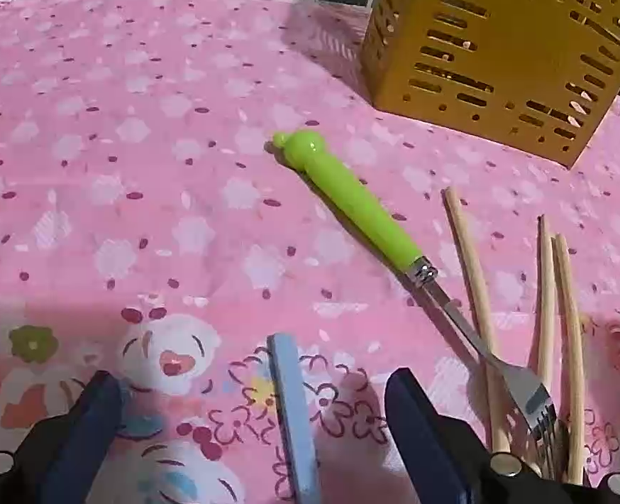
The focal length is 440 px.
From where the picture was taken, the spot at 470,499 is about 0.07 m away.
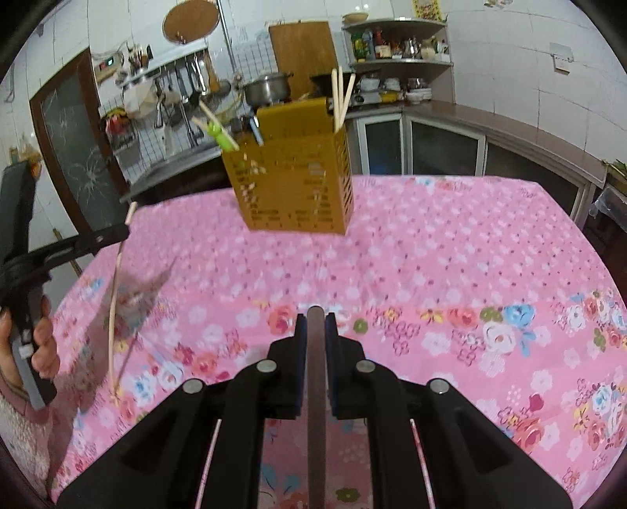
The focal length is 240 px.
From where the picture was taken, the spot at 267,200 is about 0.32 m away.
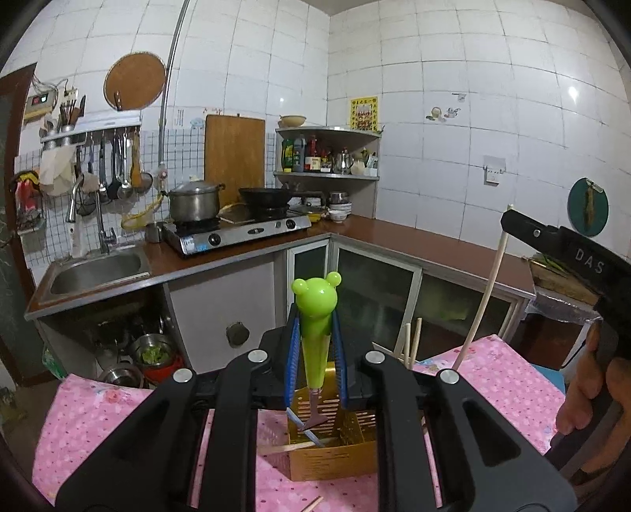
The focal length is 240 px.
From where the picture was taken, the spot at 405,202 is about 1.61 m away.
